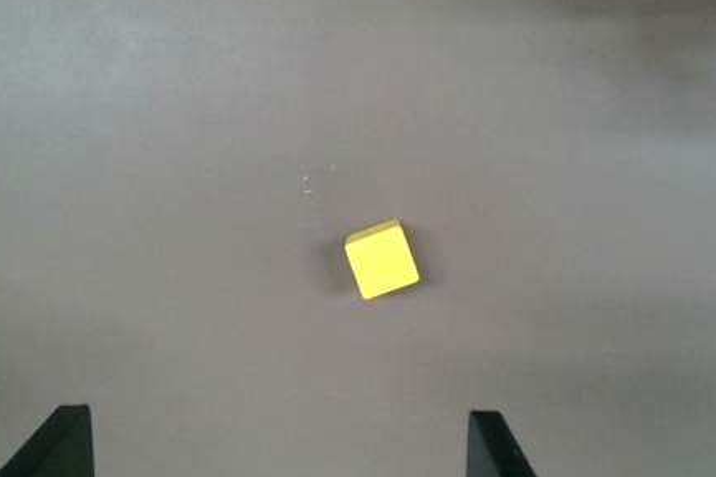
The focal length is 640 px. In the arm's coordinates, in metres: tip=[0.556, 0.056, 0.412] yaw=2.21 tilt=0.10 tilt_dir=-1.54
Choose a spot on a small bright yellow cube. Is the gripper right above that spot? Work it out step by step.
Small bright yellow cube: pixel (377, 252)
Spot straight below the gripper: (350, 232)
Error right in the image ≈ 0.024 m
Error up in the image ≈ -0.011 m
Image right, in the arm's axes = (cos(yaw), sin(yaw)) = (cos(2.21), sin(2.21)) = (-0.597, 0.803)
Image up, in the arm's axes = (-sin(yaw), cos(yaw)) = (-0.803, -0.597)
Move = error right × image right + error up × image up = 0.024 × (-0.597, 0.803) + (-0.011) × (-0.803, -0.597) = (-0.005, 0.026) m
New position = tip + move = (0.556, 0.056) + (-0.005, 0.026) = (0.551, 0.082) m
Length of the move = √((-0.005)² + 0.026²) = 0.026 m
Lined up (within 0.02 m)? 0.026 ≥ 0.02, so no
